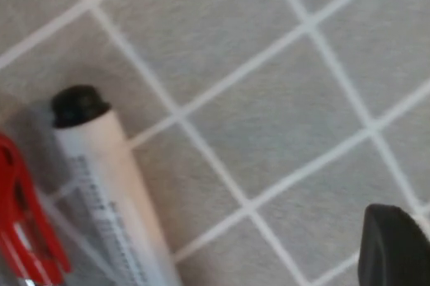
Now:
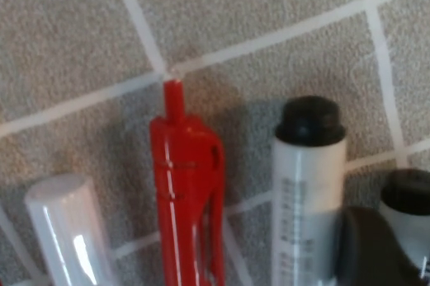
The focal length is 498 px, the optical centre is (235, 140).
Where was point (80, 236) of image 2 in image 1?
out of view
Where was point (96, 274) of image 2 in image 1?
out of view
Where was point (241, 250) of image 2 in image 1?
[77, 229]
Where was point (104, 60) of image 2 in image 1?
out of view
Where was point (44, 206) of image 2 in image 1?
out of view
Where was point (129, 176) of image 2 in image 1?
out of view
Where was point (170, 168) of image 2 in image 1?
out of view
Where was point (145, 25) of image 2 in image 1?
out of view
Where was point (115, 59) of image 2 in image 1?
out of view
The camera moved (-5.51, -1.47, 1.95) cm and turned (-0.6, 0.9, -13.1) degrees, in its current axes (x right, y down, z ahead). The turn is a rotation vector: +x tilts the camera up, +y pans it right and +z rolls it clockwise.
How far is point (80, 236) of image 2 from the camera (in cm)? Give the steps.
In image 1: out of view, so can't triangulate
Estimated depth ≈ 11.2 cm
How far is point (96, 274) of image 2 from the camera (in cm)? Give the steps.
In image 1: out of view, so can't triangulate
Estimated depth ≈ 11.8 cm
